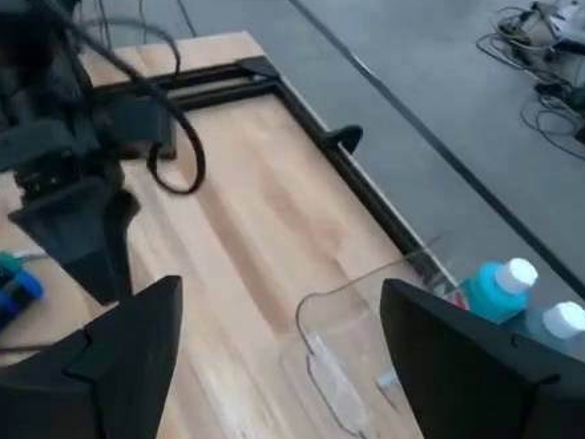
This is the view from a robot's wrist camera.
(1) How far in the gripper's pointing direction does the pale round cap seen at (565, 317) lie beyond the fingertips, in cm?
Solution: 22.6cm
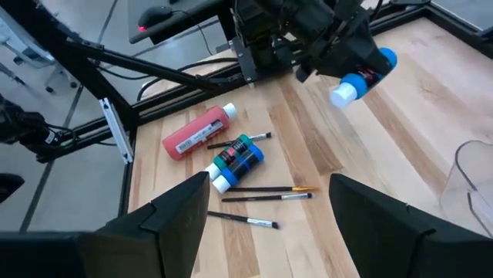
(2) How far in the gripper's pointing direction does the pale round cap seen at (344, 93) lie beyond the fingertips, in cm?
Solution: 21.0cm
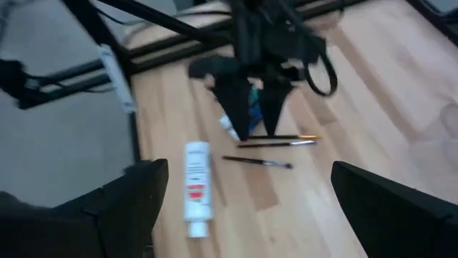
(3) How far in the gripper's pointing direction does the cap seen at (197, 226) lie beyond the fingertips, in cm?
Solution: 19.8cm
